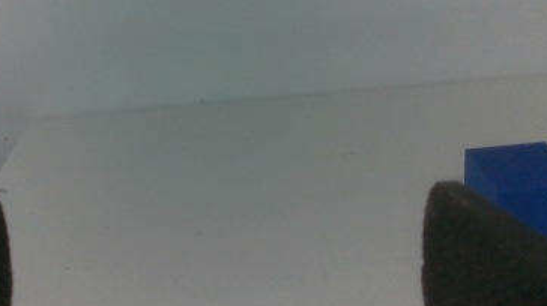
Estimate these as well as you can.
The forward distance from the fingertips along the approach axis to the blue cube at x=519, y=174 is 9.4 inches.
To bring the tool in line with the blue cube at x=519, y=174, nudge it right.
